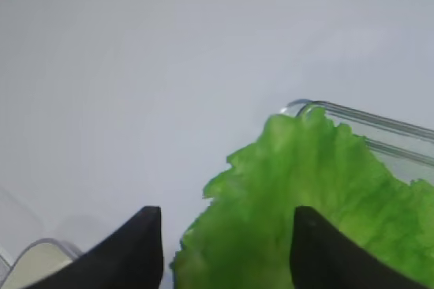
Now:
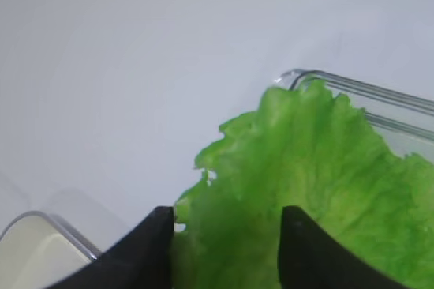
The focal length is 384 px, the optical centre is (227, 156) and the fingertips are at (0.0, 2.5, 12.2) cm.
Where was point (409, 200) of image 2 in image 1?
[415, 226]
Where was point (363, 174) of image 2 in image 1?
[369, 200]
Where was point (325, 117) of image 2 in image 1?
[328, 144]
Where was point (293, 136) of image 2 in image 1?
[298, 161]
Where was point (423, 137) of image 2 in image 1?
[427, 164]
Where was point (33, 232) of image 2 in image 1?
[46, 259]
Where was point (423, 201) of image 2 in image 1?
[430, 227]
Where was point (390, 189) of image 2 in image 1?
[397, 215]
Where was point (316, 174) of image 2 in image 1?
[322, 200]
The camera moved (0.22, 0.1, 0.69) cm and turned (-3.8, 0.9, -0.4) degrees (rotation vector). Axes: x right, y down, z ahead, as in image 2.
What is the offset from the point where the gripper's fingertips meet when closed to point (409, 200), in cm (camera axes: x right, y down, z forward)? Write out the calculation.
In image 1: (415, 226)
Lens distortion: small
Without the rotation = (415, 226) rotated by (3.8, -0.9, 0.4) degrees = (405, 201)
Parallax in x = 405 − 409 = -4 px, too small to triangulate
Depth by eye ≈ 15.6 cm
Right of the camera = (x − centre x) × depth / focal length = (409 − 227) × 15.6 / 384 = 7.4 cm
Down from the camera = (y − centre y) × depth / focal length = (200 − 156) × 15.6 / 384 = 1.8 cm
From the fingertips = (right, down, depth) − fingertips = (7.4, 1.8, 15.6) − (0.0, 2.5, 12.2) = (7.4, -0.7, 3.4) cm
Between the fingers? no
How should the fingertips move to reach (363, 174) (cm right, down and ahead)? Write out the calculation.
In image 1: (369, 200)
Lens distortion: small
Without the rotation = (369, 200) rotated by (3.8, -0.9, 0.4) degrees = (361, 175)
Parallax in x = 361 − 363 = -2 px, too small to triangulate
Depth by eye ≈ 15.5 cm
Right of the camera = (x − centre x) × depth / focal length = (363 − 227) × 15.5 / 384 = 5.5 cm
Down from the camera = (y − centre y) × depth / focal length = (174 − 156) × 15.5 / 384 = 0.7 cm
From the fingertips = (right, down, depth) − fingertips = (5.5, 0.7, 15.5) − (0.0, 2.5, 12.2) = (5.5, -1.8, 3.3) cm
Between the fingers? no
